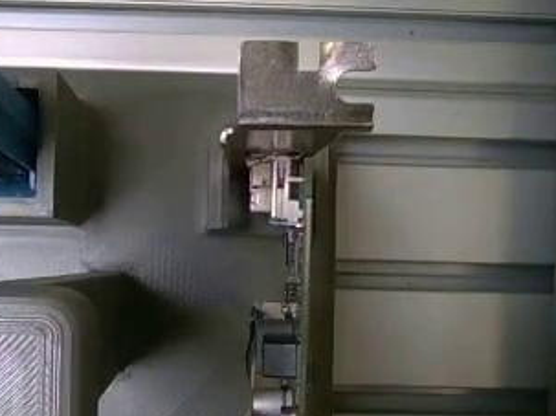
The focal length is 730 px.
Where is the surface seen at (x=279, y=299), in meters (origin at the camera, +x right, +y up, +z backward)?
(0.000, -0.028, -0.220)

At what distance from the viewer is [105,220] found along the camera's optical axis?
21.7cm

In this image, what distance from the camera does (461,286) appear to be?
9.18 inches

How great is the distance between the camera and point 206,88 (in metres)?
0.225

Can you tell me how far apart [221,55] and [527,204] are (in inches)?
4.24

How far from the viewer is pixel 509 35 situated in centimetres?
24.1

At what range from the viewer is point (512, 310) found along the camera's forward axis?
23.4cm

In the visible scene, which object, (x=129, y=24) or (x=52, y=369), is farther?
(x=129, y=24)

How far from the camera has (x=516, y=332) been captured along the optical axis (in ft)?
0.767

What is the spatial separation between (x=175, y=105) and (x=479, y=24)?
0.329 feet

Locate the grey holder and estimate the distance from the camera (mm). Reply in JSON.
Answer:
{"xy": [153, 229], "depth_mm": 218}

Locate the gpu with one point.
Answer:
(292, 358)

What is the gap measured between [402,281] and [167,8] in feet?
0.373

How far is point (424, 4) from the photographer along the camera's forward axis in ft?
0.784

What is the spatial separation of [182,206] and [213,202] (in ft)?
0.130

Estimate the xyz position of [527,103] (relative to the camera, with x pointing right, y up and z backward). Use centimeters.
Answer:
(7.8, 3.3, -24.0)

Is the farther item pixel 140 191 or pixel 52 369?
pixel 140 191

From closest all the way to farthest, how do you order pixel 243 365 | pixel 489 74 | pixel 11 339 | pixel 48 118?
pixel 11 339 → pixel 48 118 → pixel 243 365 → pixel 489 74

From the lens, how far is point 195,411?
215mm
